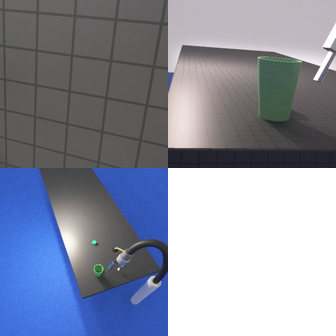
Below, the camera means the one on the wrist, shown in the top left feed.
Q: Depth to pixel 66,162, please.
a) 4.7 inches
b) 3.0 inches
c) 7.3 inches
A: c
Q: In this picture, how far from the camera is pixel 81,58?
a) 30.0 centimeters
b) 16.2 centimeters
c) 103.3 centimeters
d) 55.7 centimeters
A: b
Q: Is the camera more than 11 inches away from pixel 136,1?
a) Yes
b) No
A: b
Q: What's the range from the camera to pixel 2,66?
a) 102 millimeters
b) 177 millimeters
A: b
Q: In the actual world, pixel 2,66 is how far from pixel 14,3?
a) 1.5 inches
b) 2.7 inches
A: a
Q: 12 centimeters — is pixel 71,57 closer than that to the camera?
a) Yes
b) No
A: b
